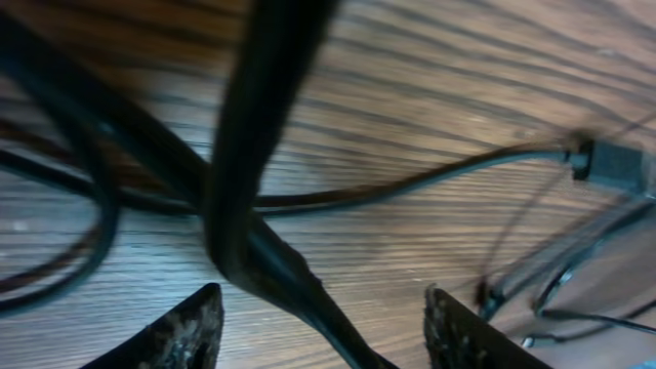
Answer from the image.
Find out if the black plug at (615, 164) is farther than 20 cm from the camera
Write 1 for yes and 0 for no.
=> 0
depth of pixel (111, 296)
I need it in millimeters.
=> 95
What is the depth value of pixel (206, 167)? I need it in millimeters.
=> 74
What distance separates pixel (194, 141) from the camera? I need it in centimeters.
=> 7.2
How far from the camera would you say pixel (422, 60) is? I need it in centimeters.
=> 7.6
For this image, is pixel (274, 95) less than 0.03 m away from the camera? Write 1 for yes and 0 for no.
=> 0
